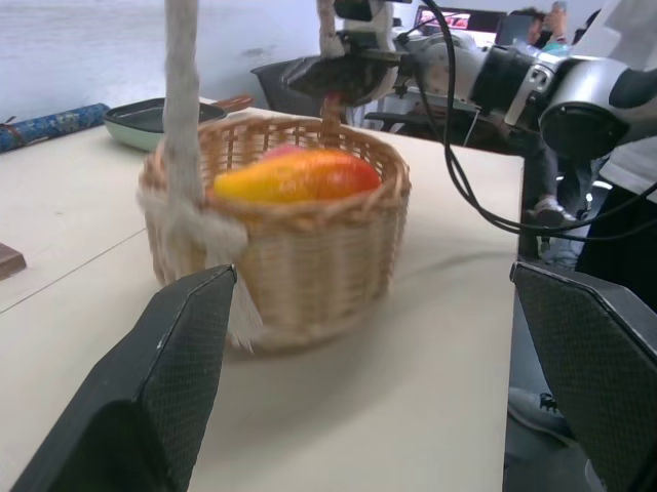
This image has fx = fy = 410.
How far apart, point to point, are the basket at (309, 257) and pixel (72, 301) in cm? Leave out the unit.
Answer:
23.6
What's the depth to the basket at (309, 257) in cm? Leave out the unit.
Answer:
22.8
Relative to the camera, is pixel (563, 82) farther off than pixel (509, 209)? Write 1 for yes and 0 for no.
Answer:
0
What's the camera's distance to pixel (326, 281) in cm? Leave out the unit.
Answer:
24.8
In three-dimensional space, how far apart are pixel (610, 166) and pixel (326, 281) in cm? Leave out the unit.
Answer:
72.1
